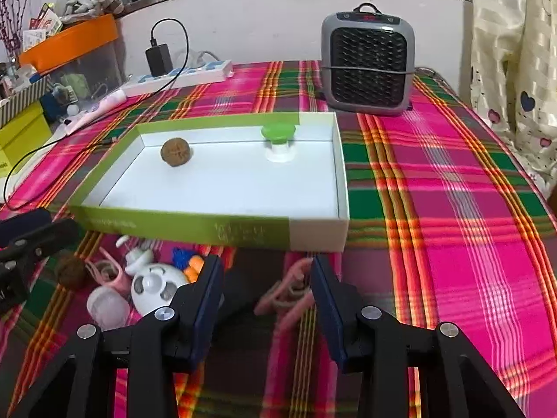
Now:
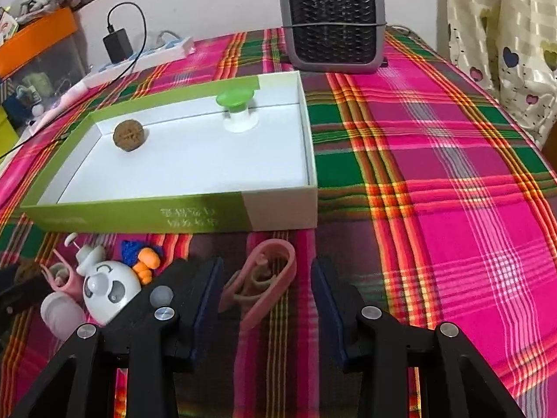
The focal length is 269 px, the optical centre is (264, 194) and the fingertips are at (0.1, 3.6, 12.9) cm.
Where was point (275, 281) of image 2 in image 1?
[310, 291]
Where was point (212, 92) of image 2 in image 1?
[255, 122]
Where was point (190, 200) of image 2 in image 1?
[239, 219]
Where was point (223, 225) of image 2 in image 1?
[265, 243]
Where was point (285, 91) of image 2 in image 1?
[321, 130]
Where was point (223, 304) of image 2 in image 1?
[263, 308]
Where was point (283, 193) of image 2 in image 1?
[320, 223]
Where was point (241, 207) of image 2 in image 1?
[285, 231]
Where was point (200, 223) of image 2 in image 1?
[247, 239]
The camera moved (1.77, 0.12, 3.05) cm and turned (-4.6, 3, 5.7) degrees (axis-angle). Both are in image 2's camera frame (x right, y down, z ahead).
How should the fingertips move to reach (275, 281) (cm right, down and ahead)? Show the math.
Same point in image 1: (310, 291)
Lens distortion: too large to triangulate
Depth by eye ≈ 11.8 cm
Right of the camera = (x - centre x) * depth / focal length = (275 - 264) * 11.8 / 269 = 0.5 cm
Down from the camera = (y - centre y) * depth / focal length = (281 - 194) * 11.8 / 269 = 3.8 cm
Offset = (right, down, depth) - fingertips = (0.5, 3.8, 11.8) - (0.1, 3.6, 12.9) = (0.4, 0.2, -1.1) cm
Would closing now pinch that exact spot? yes
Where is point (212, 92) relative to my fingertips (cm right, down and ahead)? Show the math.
Same point in image 1: (255, 122)
Lens distortion: too large to triangulate
Depth by eye ≈ 23.8 cm
Right of the camera ≈ -5.0 cm
Down from the camera ≈ -9.7 cm
Offset = (right, down, depth) - fingertips = (-5.0, -9.7, 23.8) - (0.1, 3.6, 12.9) = (-5.1, -13.3, 10.9) cm
Would closing now pinch that exact spot? no
